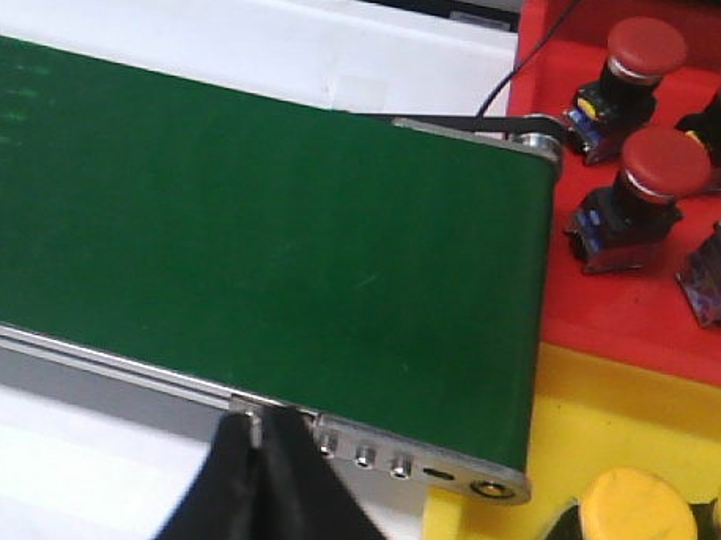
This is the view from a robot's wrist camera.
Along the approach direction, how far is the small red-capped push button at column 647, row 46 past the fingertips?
303 mm
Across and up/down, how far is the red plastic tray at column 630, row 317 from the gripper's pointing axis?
184 mm to the right, then 92 mm down
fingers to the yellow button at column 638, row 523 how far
200 mm
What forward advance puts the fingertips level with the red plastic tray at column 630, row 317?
259 mm
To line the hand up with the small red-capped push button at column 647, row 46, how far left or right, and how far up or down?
190 mm to the right, then 34 mm up
